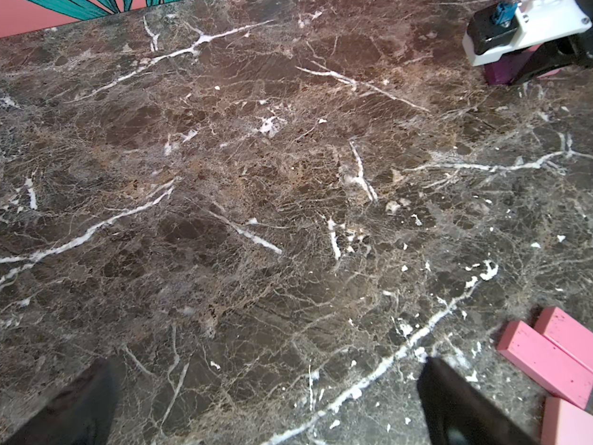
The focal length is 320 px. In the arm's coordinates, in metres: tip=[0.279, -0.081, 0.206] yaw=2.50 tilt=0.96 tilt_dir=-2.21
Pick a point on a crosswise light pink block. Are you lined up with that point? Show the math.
Crosswise light pink block: at (572, 429)
Where the gripper would land if lowered vertically: (266, 376)
Error right in the image ~ 0.226 m
Error up in the image ~ -0.032 m
Image right, in the arm's axes = (cos(yaw), sin(yaw)) = (cos(2.50), sin(2.50)) = (-0.801, 0.598)
Image up, in the arm's axes = (-sin(yaw), cos(yaw)) = (-0.598, -0.801)
Move = error right * image right + error up * image up = 0.226 * (-0.801, 0.598) + (-0.032) * (-0.598, -0.801) = (-0.162, 0.161) m
Target = tip + move = (0.279, -0.081) + (-0.162, 0.161) = (0.117, 0.080) m
Length of the move = sqrt((-0.162)**2 + 0.161**2) = 0.228 m
Lined up (within 0.02 m)? 0.228 >= 0.02, so no
